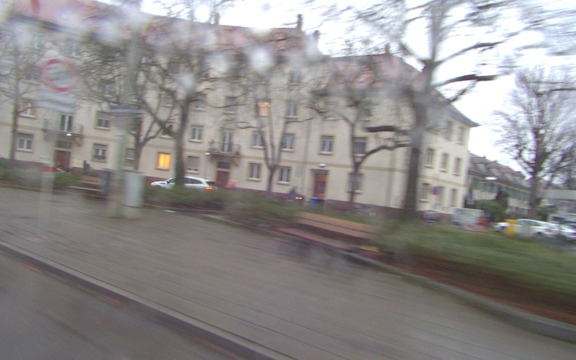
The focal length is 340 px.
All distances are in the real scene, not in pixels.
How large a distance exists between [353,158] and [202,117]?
1641 cm

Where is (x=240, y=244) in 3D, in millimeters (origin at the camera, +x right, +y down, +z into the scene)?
(-1069, 1395, 7526)

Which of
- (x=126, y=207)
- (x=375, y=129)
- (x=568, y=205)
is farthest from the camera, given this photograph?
(x=568, y=205)

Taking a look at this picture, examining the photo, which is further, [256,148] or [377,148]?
[256,148]

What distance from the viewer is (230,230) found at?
912 centimetres

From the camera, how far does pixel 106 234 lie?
7.04m

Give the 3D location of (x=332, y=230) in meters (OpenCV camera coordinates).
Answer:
(0.90, 1.00, 6.83)

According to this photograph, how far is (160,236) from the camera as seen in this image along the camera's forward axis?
747 cm

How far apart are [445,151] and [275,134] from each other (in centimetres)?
1606

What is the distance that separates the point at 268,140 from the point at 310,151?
433 cm

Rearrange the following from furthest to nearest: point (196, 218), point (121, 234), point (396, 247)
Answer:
point (196, 218) > point (121, 234) > point (396, 247)

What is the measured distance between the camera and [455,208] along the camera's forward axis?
28.3 metres

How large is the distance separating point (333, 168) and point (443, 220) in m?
12.2

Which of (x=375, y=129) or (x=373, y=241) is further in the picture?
(x=375, y=129)

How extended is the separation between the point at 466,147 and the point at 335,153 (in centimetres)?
1472

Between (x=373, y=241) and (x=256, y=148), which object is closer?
(x=373, y=241)

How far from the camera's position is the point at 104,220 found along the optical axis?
8.68 m

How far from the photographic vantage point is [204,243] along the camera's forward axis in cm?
731

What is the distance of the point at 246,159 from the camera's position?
32.7 meters

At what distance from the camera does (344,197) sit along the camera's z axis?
2942cm

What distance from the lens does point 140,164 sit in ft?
109

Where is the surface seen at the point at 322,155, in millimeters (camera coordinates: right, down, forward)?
(3095, -2080, 30555)

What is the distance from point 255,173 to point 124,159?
2347cm
